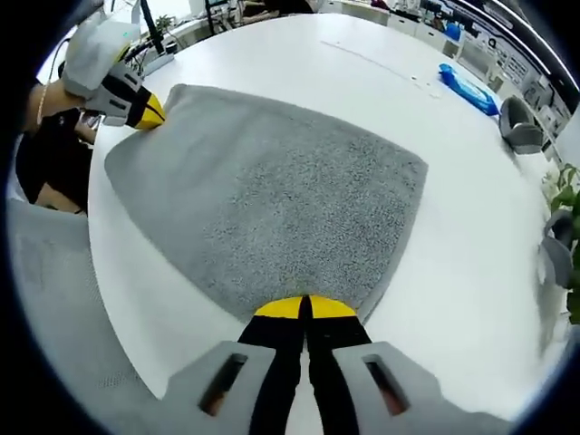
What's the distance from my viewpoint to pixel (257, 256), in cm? 12.5 cm
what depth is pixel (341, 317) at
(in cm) 8.4 cm
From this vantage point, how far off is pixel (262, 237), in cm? 13.0 cm
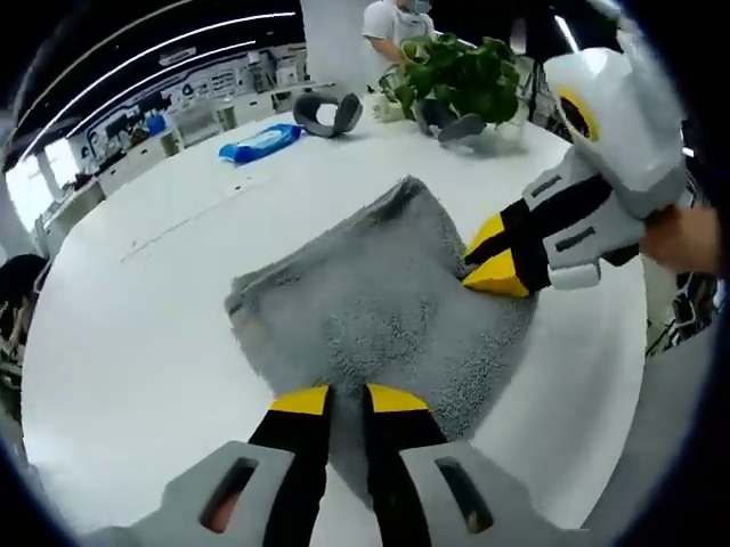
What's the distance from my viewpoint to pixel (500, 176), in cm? 35.1 cm
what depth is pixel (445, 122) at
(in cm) 46.3 cm
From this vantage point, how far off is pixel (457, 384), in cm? 12.6 cm
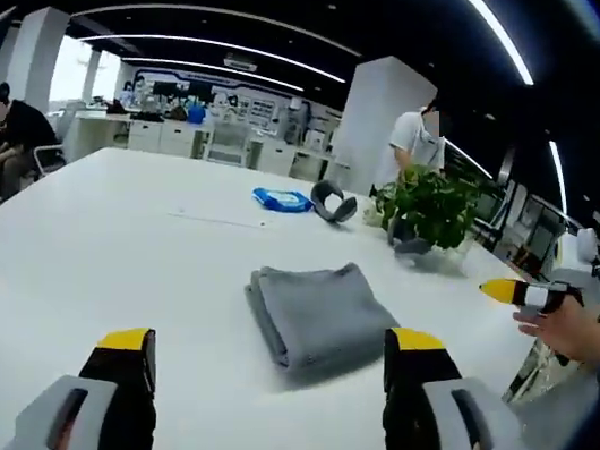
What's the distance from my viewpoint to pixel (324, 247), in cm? 57.7 cm
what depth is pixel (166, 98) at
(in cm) 472.4 cm
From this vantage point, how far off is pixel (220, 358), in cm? 22.4 cm
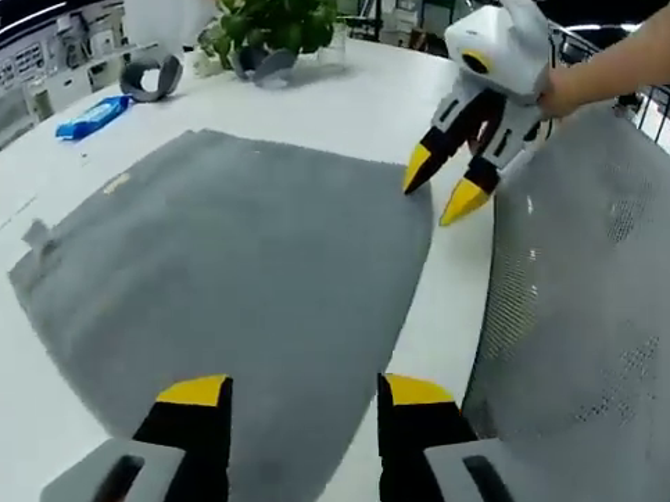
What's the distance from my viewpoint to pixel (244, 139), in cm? 37.3 cm
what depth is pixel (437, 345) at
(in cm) 19.2 cm
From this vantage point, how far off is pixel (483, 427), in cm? 14.2 cm
